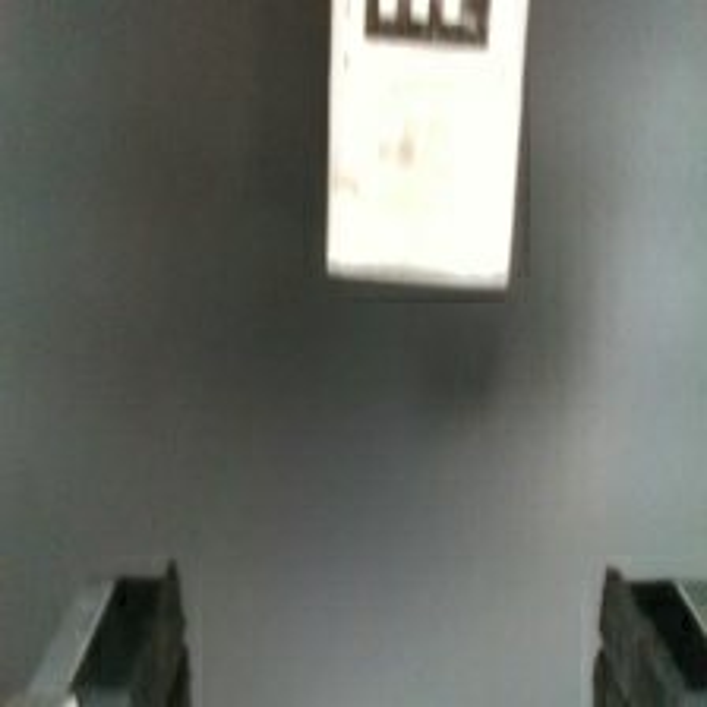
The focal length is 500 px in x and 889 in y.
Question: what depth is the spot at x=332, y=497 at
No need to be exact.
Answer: 13 cm.

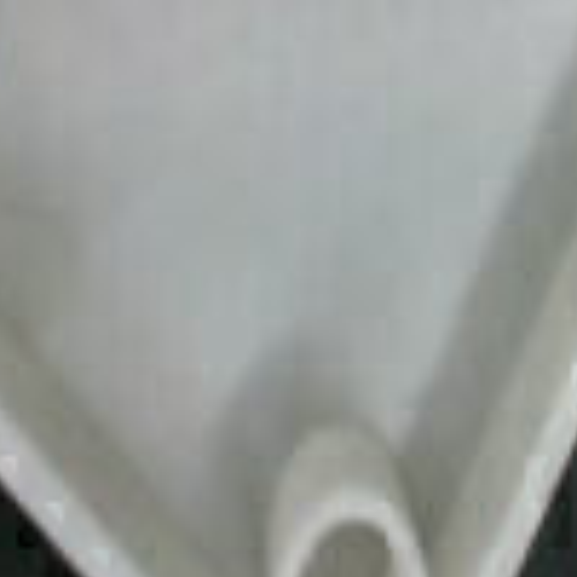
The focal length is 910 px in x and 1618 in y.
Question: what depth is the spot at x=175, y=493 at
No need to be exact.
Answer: 22 cm.

